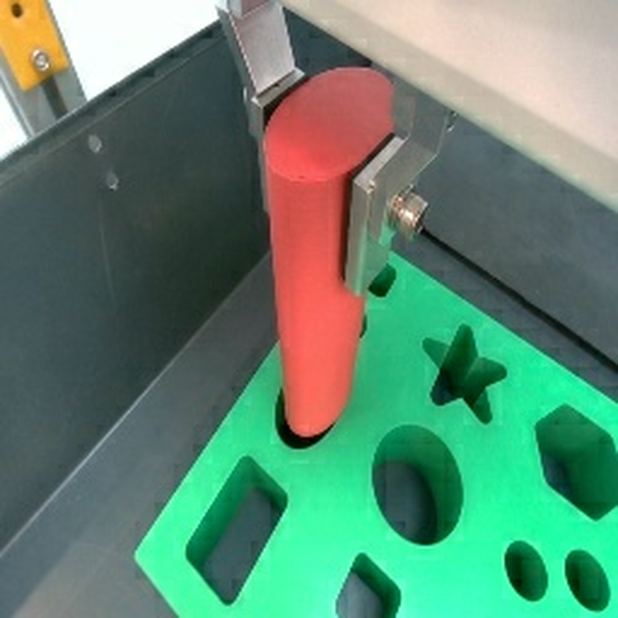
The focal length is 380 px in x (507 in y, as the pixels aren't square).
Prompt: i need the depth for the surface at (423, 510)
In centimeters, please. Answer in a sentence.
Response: The camera is separated from the surface at (423, 510) by 25.7cm.

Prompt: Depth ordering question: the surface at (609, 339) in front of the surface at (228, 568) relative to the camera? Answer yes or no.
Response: no

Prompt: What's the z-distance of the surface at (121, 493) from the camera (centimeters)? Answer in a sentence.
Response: The distance from the camera to the surface at (121, 493) is 25.9cm.

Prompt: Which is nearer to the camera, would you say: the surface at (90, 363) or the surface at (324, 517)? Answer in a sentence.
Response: Weighing the surface at (90, 363) against the surface at (324, 517) for camera distance, the nearer is the surface at (324, 517).

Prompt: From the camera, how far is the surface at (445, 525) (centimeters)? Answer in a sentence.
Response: The distance between the lens and the surface at (445, 525) is 23.1cm.

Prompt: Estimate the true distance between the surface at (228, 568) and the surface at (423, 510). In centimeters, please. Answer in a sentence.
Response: A straight line from the surface at (228, 568) to the surface at (423, 510) would be 13.3cm long.

